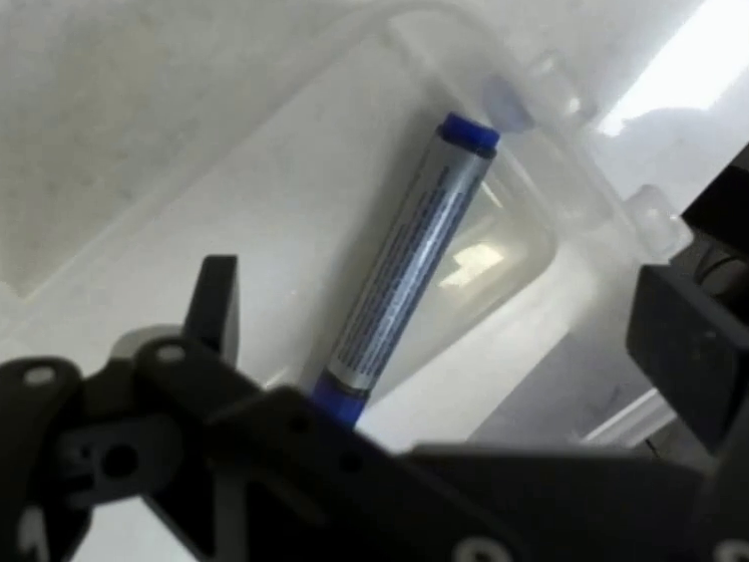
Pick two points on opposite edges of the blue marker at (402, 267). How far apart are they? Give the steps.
Real span ≈ 1.8 cm
Opposite edges: (377, 255), (430, 281)
Span in the image = √((430 − 377)² + (281 − 255)²) = 59 px
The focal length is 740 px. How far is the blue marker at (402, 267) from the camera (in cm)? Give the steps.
Distance = focal length × real span / span in the image = 740 × 1.8 / 59 = 22.6 cm
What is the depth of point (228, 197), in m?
0.23
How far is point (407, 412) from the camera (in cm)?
25.8
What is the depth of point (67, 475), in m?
0.11
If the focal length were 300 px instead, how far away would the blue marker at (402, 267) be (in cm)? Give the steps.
Distance = focal length × real span / span in the image = 300 × 1.8 / 59 = 9.2 cm
